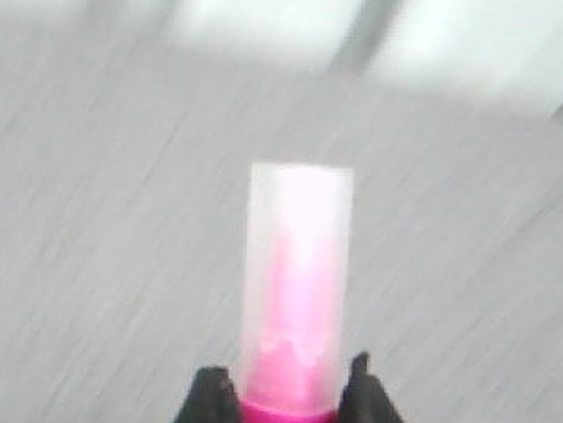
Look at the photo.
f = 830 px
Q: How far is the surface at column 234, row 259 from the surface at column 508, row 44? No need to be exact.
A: 0.19 m
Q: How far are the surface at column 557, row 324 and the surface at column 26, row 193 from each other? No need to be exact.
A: 0.25 m
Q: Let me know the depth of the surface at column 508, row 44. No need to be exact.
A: 0.43 m
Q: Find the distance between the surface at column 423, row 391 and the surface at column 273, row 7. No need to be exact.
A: 0.19 m
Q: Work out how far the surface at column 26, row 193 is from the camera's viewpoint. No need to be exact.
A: 0.33 m
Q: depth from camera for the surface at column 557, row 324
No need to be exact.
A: 0.39 m
